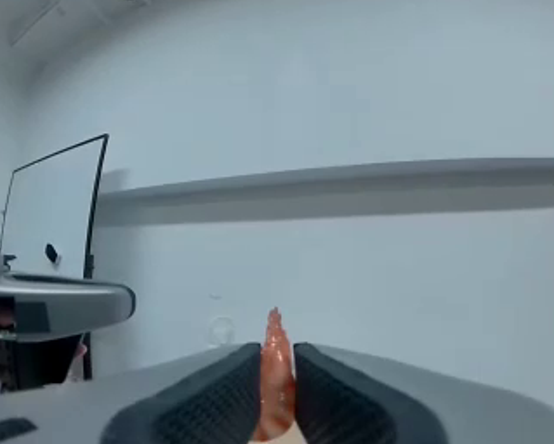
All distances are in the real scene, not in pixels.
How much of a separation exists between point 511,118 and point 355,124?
0.590 metres

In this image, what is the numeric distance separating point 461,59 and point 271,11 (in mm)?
948

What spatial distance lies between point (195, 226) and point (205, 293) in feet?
1.060

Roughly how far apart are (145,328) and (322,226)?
1.041m

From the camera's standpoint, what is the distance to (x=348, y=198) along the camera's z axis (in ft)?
3.323

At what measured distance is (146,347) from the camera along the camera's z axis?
1209mm

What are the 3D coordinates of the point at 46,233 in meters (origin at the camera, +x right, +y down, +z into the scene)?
(-1.256, 0.065, 1.154)

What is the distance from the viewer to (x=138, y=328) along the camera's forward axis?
4.081 feet

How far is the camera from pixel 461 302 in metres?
0.809

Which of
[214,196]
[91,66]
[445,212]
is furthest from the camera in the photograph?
[91,66]

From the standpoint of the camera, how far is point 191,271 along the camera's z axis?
1.187 metres

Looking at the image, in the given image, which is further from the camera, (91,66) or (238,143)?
(91,66)

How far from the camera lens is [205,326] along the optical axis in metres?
1.119

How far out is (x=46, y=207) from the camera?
3.935ft

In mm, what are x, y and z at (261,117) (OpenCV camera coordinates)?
(-65, -433, 1032)

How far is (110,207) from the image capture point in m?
1.458

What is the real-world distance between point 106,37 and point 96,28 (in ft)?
1.127

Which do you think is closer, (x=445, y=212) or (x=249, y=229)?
(x=445, y=212)

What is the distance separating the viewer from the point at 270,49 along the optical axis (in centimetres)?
109.2

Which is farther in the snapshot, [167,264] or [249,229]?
[167,264]

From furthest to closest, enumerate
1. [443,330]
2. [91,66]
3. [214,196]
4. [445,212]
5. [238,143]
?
[91,66]
[214,196]
[238,143]
[445,212]
[443,330]

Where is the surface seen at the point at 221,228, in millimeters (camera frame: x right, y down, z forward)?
(-253, 28, 1174)

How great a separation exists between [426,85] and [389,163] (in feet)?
1.169
